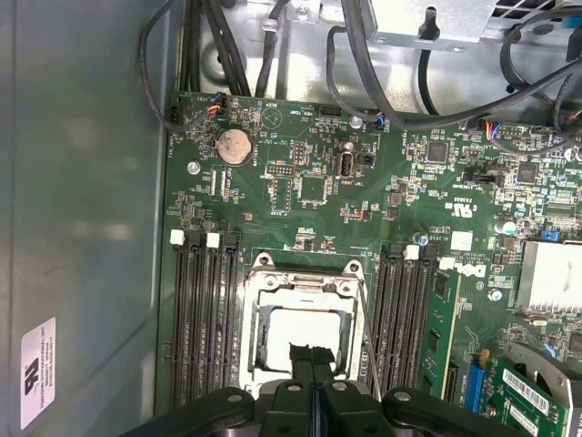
Prompt: How far back from the lens is pixel (306, 419) (cm)?
Response: approx. 9.1cm

Prompt: What distance separates the green board at (300, 181) from the metal-framed socket at (265, 274) (cm)?
Response: approx. 6.1cm

Prompt: Please report the distance between the lens and pixel (377, 255). [cm]
Response: approx. 22.8cm

Prompt: Quick check: how far is pixel (172, 31) from pixel (377, 255) (cm)?
Response: approx. 18.3cm

Prompt: How far is the green board at (300, 181) from where the picture was taken (cm)?
Response: approx. 22.2cm

